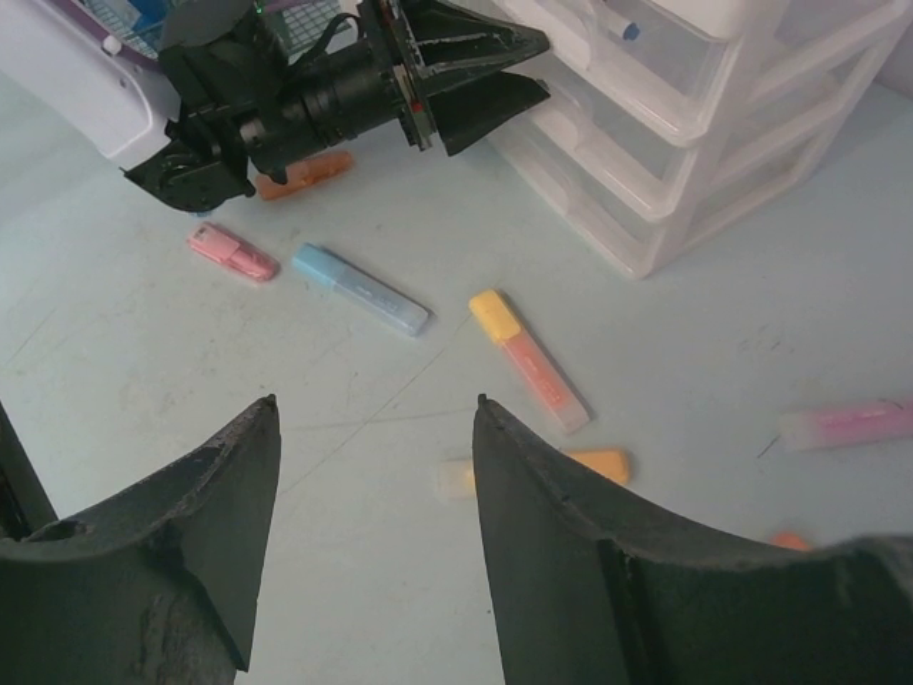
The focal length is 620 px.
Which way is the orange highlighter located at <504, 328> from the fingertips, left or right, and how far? right 86 mm
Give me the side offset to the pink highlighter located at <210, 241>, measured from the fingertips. left 139 mm
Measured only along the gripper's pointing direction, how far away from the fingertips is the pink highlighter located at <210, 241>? 302 mm
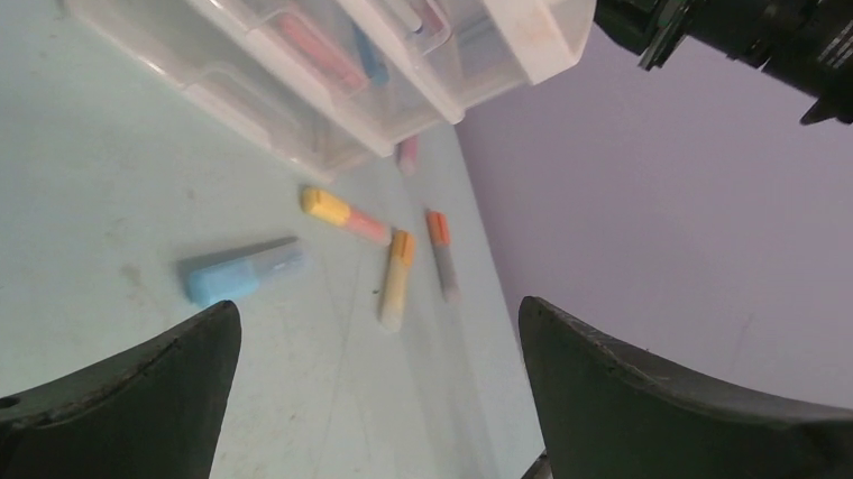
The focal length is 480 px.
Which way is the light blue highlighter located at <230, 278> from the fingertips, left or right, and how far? left 91 mm
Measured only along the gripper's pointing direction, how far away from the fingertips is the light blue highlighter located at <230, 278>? 93 mm
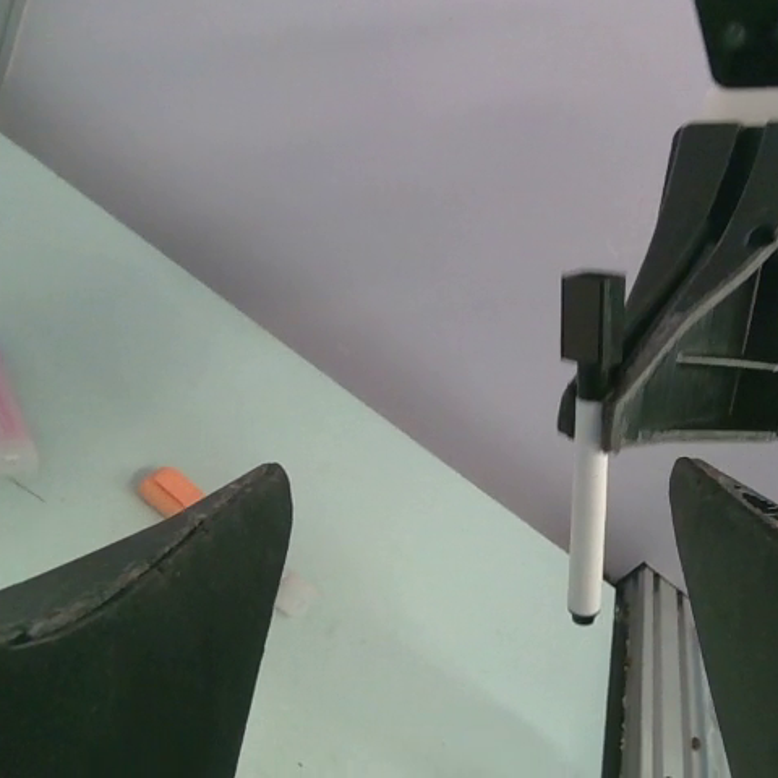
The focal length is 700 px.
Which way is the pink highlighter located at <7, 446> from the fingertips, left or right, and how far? left 247 mm
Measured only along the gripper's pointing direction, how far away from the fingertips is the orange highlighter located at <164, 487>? 128 mm
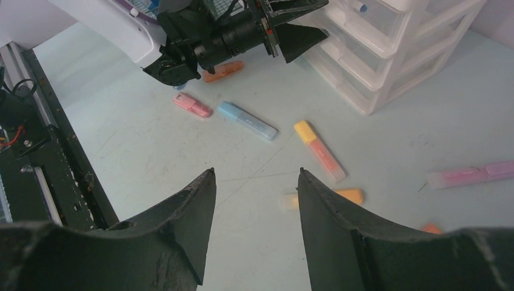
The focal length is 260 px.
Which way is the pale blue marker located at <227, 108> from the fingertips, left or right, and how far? left 54 mm
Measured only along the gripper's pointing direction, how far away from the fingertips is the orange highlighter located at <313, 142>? 185 mm
